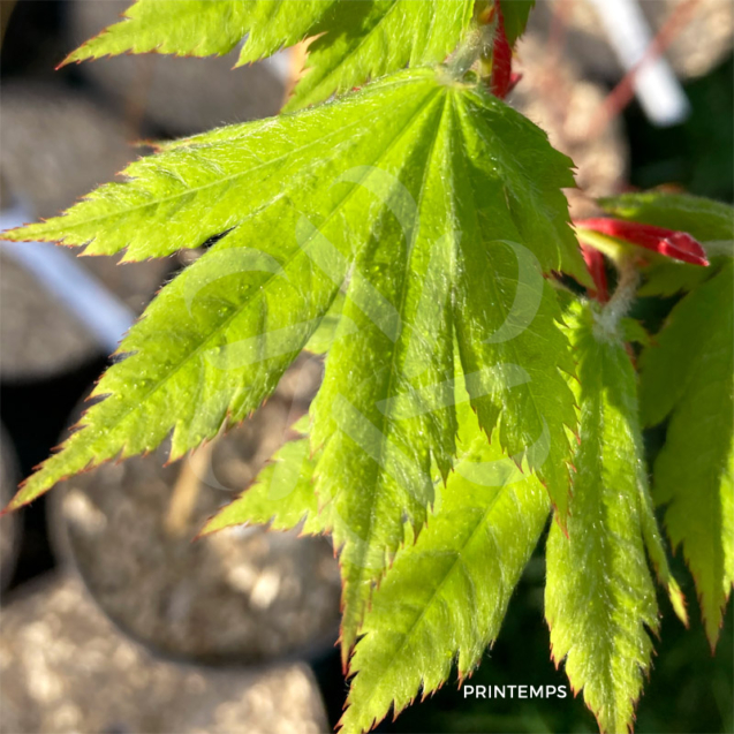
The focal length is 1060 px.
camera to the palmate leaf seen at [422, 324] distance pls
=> 11.1 cm.
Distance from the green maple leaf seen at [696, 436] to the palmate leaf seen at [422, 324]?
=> 3.9 cm.
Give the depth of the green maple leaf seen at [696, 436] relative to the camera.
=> 12.5 cm.
